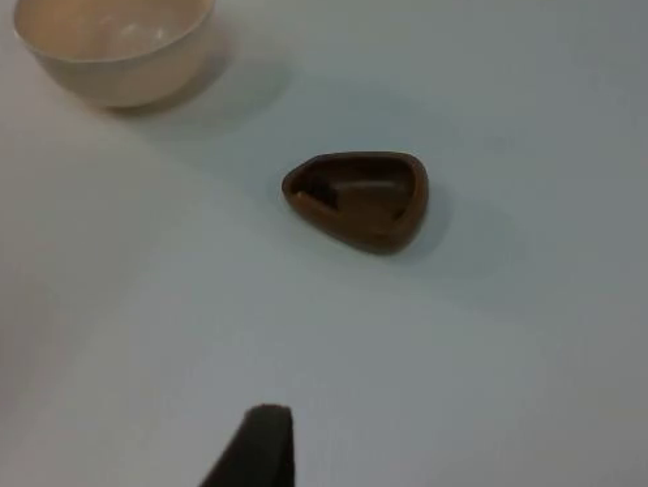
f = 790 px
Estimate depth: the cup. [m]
0.524 m
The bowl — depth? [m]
0.643 m
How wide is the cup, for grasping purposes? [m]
0.090 m
